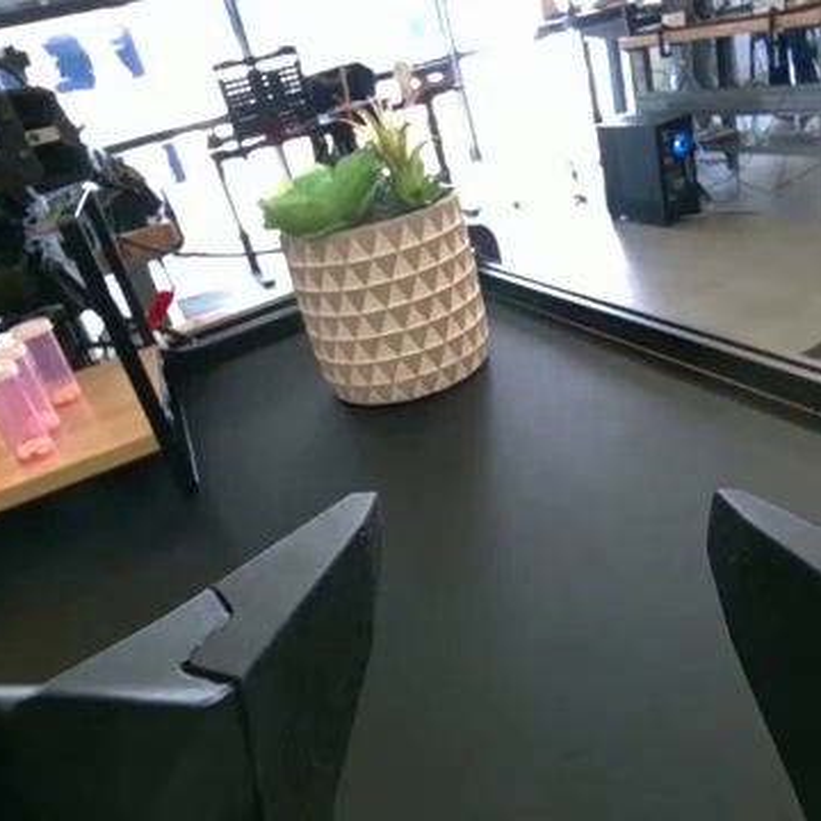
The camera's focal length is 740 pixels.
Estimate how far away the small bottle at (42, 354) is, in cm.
52.0
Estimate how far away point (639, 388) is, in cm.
46.9
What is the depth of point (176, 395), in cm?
64.3
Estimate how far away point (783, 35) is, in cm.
271.4
